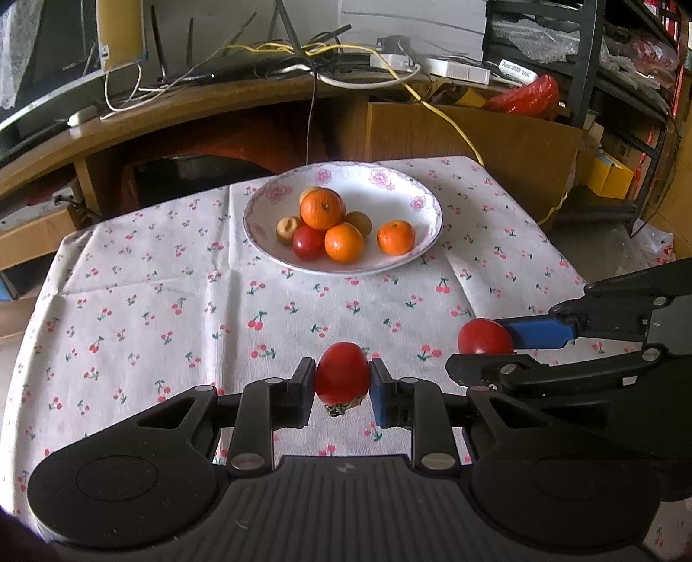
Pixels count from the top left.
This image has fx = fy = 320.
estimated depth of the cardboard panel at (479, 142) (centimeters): 41.7
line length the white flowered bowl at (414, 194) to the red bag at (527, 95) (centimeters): 29.7
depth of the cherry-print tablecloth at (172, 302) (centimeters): 25.0
